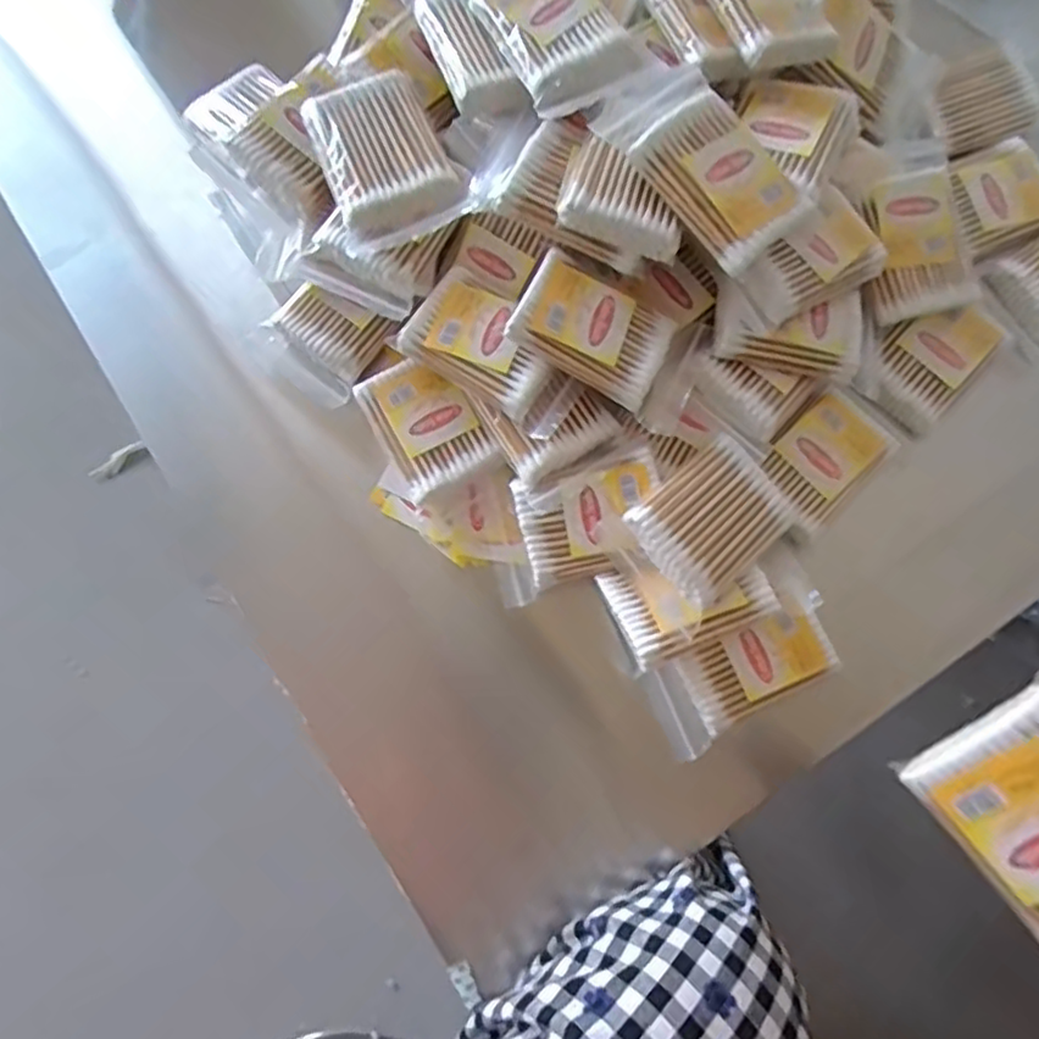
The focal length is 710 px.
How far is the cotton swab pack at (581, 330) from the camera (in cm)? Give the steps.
Edge pixels: (527, 287), (661, 368)
Physical size ≈ 7.4 cm
Apparent size = √((661 − 527)² + (368 − 287)²) = 157 px
Distance = focal length × physical size ÷ apparent size = 710 × 7.4 ÷ 157 = 33.5 cm
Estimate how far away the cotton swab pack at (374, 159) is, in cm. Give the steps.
Edge pixels: (356, 81), (420, 233)
Physical size ≈ 8.1 cm
Apparent size = √((420 − 356)² + (233 − 81)²) = 165 px
Distance = focal length × physical size ÷ apparent size = 710 × 8.1 ÷ 165 = 34.9 cm
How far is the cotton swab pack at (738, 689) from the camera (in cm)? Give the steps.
Edge pixels: (658, 721), (828, 639)
Physical size ≈ 9.0 cm
Apparent size = √((828 − 658)² + (721 − 639)²) = 189 px
Distance = focal length × physical size ÷ apparent size = 710 × 9.0 ÷ 189 = 33.8 cm
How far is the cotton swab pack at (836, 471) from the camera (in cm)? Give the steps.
Edge pixels: (885, 427), (790, 534)
Physical size ≈ 7.3 cm
Apparent size = √((885 − 790)² + (534 − 427)²) = 143 px
Distance = focal length × physical size ÷ apparent size = 710 × 7.3 ÷ 143 = 36.2 cm
